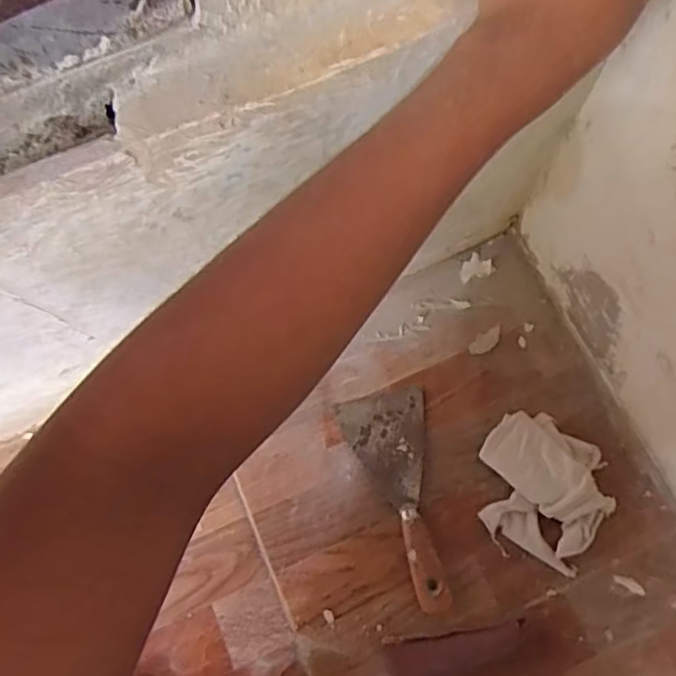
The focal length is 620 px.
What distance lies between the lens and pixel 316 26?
1.045 ft

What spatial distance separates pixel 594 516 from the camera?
0.554 m

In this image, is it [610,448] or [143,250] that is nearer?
[143,250]

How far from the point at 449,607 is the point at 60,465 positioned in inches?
16.10

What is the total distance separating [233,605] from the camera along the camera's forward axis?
55.6 centimetres

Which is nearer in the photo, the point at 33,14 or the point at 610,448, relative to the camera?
the point at 33,14

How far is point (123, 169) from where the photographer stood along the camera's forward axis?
315 millimetres

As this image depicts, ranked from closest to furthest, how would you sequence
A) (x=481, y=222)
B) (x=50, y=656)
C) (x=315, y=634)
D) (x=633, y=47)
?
(x=50, y=656) → (x=633, y=47) → (x=315, y=634) → (x=481, y=222)

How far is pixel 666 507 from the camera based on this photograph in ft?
1.839

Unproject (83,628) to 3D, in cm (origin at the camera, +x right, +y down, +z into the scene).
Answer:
(-8.2, 9.4, 20.0)

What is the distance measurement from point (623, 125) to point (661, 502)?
338mm

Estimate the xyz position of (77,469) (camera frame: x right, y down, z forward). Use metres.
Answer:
(-0.095, 0.048, 0.227)

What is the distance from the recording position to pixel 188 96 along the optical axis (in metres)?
0.307

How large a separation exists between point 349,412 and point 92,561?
406mm

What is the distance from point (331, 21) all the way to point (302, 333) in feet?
0.573

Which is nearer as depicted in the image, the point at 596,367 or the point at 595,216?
the point at 595,216

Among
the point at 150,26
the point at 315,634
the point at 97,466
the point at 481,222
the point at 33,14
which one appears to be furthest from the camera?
the point at 481,222

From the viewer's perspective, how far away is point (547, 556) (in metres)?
0.547

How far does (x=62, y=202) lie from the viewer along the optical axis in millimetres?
317

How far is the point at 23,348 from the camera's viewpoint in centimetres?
44.4

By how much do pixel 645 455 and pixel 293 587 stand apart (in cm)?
34.5

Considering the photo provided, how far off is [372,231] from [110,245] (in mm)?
184

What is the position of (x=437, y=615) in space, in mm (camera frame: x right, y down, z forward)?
(85, 238, 534)
